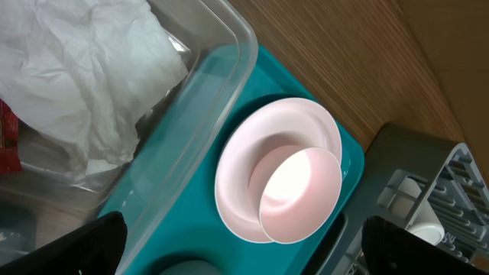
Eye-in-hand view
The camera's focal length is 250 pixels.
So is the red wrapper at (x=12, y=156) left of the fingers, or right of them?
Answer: Left
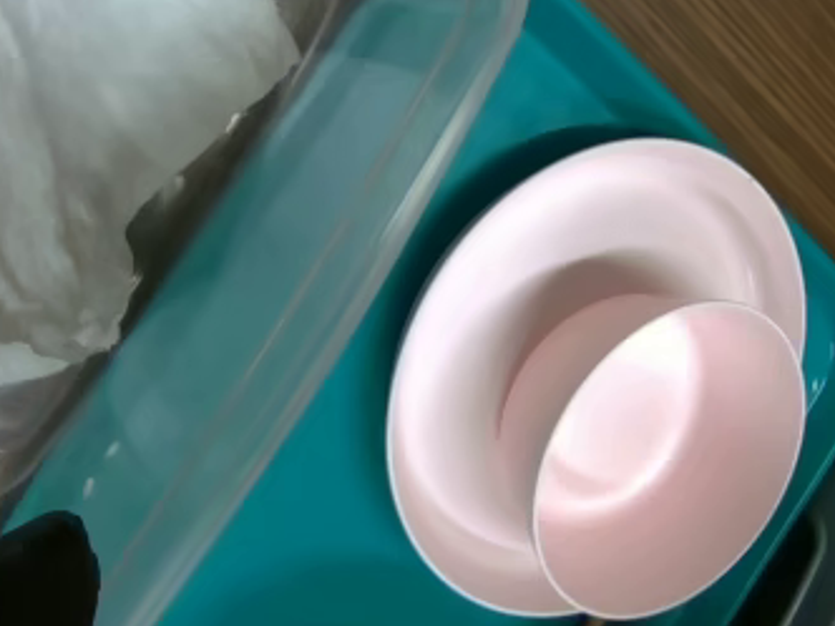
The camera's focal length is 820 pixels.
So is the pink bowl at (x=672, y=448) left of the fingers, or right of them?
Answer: Right
